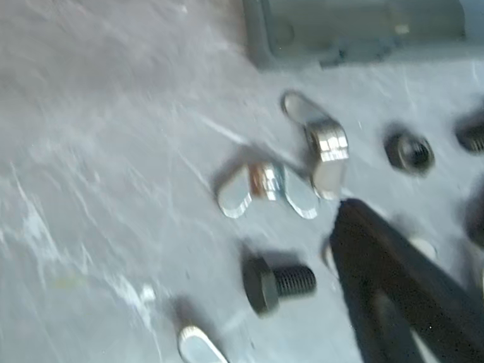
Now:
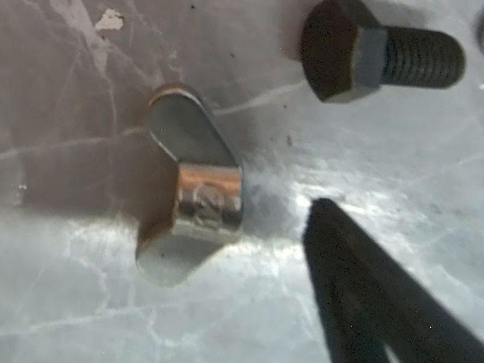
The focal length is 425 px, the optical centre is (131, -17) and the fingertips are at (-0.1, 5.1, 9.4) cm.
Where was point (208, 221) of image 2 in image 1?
out of view
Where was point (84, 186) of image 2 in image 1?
out of view
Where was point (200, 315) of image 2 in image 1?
out of view
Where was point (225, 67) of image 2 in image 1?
[211, 307]
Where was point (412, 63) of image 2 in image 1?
[291, 286]
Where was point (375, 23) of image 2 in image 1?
[268, 270]
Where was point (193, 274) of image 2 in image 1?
out of view
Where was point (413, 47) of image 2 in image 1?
[288, 278]
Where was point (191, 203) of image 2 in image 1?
out of view
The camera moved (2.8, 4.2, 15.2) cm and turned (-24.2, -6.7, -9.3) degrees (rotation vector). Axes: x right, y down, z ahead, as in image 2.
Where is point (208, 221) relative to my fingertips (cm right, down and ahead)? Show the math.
Same point in image 1: out of view, so can't triangulate
Depth by eye ≈ 10.4 cm
Right of the camera ≈ 1.9 cm
Down from the camera ≈ 5.5 cm
Offset = (right, down, depth) − fingertips = (1.9, 5.5, 10.4) − (-0.1, 5.1, 9.4) = (2.0, 0.4, 1.0) cm
If I closed now, would that point be between the fingertips? maybe
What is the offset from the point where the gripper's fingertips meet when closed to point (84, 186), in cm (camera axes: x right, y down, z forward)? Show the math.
Same point in image 1: out of view, so can't triangulate
Depth by eye ≈ 12.1 cm
Right of the camera ≈ -1.3 cm
Down from the camera ≈ 5.4 cm
Offset = (right, down, depth) − fingertips = (-1.3, 5.4, 12.1) − (-0.1, 5.1, 9.4) = (-1.2, 0.3, 2.7) cm
If I closed now, would that point be between the fingertips? no
